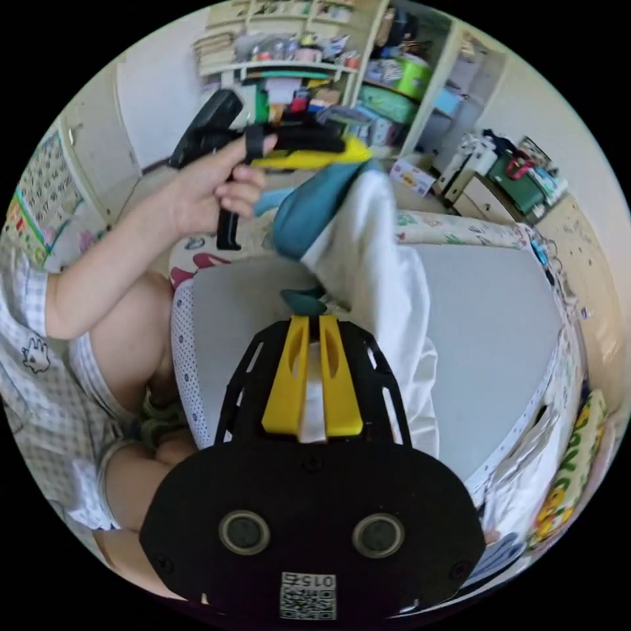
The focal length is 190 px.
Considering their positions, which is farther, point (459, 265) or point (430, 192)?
point (430, 192)

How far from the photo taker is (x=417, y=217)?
563 mm

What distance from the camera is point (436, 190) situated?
1709 millimetres

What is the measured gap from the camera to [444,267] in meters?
0.454

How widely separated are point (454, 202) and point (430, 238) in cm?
195.4

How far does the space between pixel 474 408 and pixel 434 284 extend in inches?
12.64

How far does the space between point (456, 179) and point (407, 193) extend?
666mm

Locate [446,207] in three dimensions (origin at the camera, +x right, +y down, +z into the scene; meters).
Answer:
(1.561, -1.377, 1.691)

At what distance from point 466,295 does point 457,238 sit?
30.0cm

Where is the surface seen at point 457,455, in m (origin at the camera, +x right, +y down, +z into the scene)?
(0.301, 0.290, 0.271)

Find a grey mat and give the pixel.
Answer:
(499, 328)

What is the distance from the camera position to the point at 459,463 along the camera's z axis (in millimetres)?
264

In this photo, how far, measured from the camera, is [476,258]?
0.517m

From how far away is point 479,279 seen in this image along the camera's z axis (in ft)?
1.549

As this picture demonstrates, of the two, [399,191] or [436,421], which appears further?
[399,191]

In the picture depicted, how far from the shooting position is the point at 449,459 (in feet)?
0.880

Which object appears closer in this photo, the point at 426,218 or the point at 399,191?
the point at 426,218

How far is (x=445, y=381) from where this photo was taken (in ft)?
1.079
